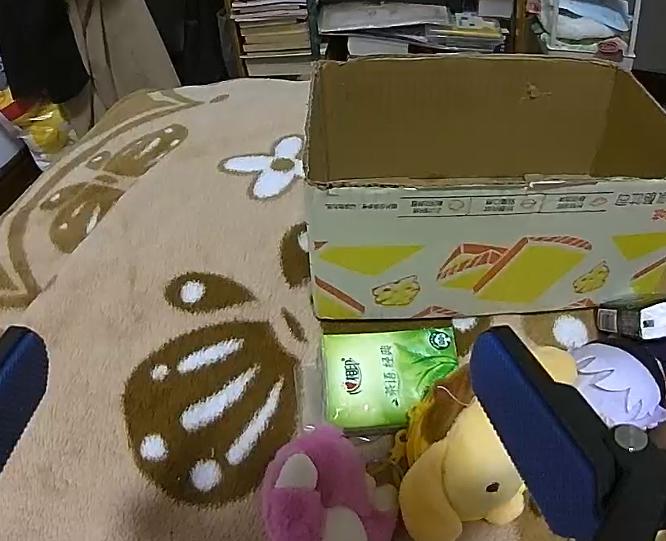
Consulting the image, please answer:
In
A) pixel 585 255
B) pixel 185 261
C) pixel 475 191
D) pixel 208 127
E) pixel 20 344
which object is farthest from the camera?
pixel 208 127

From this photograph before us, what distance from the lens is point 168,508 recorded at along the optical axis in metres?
0.25

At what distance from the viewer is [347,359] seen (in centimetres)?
26.1

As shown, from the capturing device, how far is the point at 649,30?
1128 millimetres

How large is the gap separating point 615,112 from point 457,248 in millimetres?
207

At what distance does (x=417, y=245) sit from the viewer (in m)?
0.27

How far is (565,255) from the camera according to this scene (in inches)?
10.82

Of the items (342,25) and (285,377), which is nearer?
(285,377)

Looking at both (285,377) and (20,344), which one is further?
(285,377)

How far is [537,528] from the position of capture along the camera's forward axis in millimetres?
232

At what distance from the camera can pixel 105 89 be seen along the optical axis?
1.07 meters

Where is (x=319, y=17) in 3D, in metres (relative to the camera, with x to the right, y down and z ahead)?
(-0.020, -0.581, 1.065)

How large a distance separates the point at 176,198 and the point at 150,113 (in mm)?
219

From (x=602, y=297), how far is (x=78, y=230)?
16.99 inches

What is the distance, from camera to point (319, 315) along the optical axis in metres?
0.32

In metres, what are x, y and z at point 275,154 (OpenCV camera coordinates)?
(-0.052, -0.107, 0.452)

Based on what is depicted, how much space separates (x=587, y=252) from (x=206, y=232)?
0.27 m
